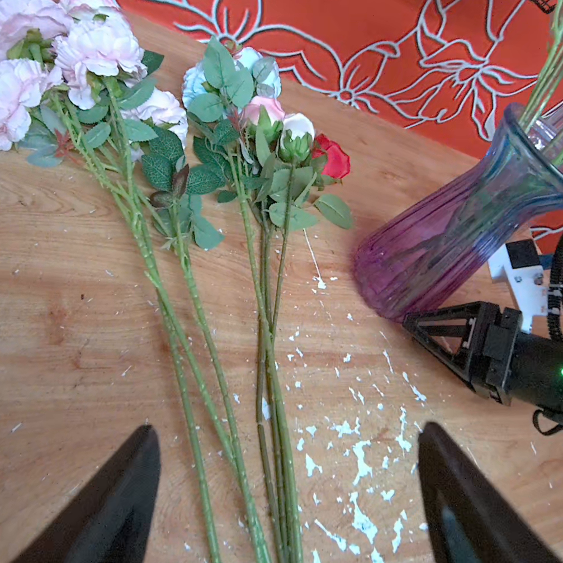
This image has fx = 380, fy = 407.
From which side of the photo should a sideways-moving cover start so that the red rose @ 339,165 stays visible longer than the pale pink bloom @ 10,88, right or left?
Left
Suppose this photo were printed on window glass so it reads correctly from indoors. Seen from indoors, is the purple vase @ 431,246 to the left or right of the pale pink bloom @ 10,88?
Right
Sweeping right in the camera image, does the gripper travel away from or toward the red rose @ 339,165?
Toward
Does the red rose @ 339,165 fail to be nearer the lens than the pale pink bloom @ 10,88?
Yes
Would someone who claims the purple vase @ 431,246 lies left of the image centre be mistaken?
Yes
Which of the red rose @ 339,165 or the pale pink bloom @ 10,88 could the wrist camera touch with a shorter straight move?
The pale pink bloom
